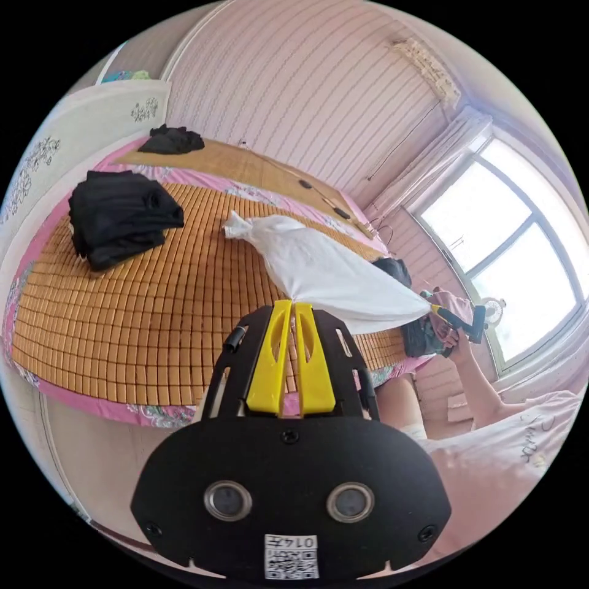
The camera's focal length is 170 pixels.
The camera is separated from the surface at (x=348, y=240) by 1.141 meters.
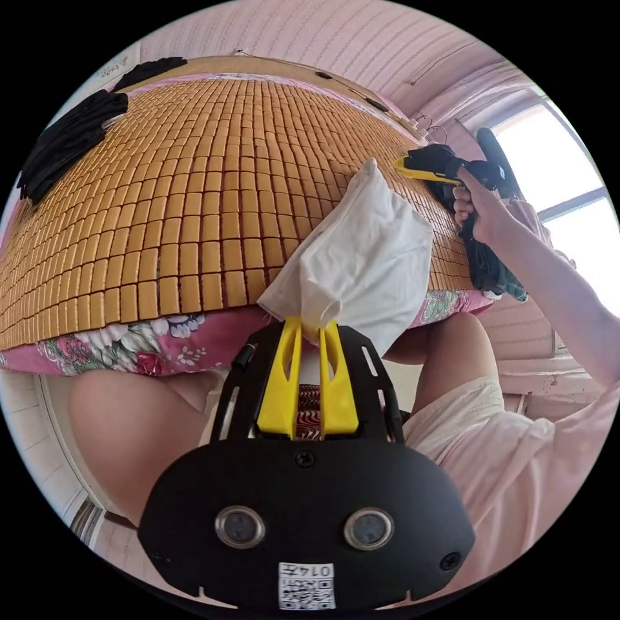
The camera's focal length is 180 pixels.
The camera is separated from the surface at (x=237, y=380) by 0.075 meters.
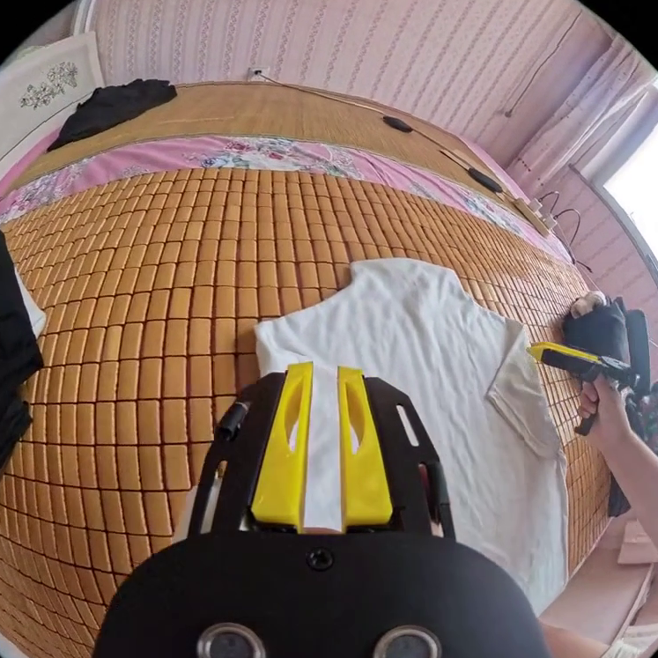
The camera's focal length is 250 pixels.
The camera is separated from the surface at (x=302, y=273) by 0.323 meters.
